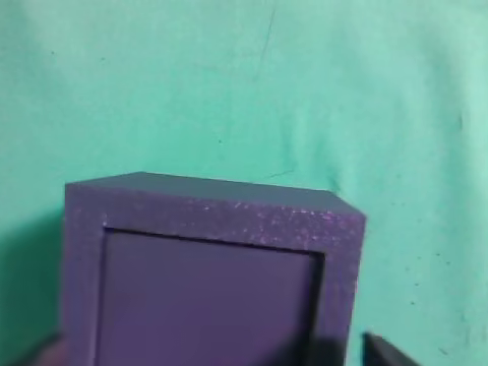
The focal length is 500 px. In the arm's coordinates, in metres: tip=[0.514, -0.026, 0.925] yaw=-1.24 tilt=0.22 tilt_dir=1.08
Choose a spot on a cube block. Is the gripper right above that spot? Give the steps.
Cube block: at (202, 329)
Spot straight below the gripper: (219, 294)
Error right in the picture ≈ -0.004 m
Error up in the picture ≈ -0.011 m
Picture right, in the arm's axes = (cos(yaw), sin(yaw)) = (cos(-1.24), sin(-1.24)) = (0.325, -0.946)
Picture up, in the arm's axes = (-sin(yaw), cos(yaw)) = (0.946, 0.325)
Move = error right × picture right + error up × picture up = -0.004 × (0.325, -0.946) + (-0.011) × (0.946, 0.325) = (-0.012, 0.000) m
New position = tip + move = (0.514, -0.026) + (-0.012, 0.000) = (0.502, -0.026) m
Length of the move = √((-0.012)² + 0.000²) = 0.012 m
Lined up (within 0.02 m)? 0.012 < 0.02, so yes
